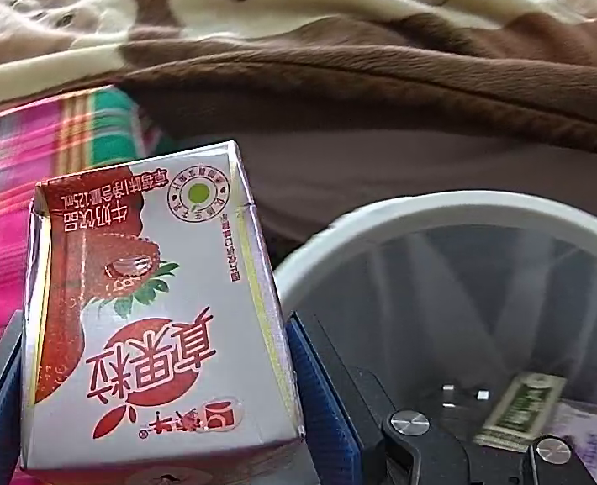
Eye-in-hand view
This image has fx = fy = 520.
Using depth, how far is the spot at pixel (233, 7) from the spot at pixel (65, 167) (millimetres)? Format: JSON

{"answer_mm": 394}

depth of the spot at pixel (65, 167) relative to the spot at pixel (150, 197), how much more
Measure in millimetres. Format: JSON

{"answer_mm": 221}

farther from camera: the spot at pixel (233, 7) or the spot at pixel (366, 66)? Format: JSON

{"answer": "spot at pixel (233, 7)"}

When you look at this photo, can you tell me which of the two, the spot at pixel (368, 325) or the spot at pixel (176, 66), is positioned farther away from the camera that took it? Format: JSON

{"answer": "spot at pixel (176, 66)"}

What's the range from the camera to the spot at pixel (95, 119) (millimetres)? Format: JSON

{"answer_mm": 372}

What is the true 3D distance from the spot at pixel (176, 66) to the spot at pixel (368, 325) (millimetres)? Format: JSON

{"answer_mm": 309}

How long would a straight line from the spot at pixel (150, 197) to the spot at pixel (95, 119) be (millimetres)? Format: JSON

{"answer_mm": 301}

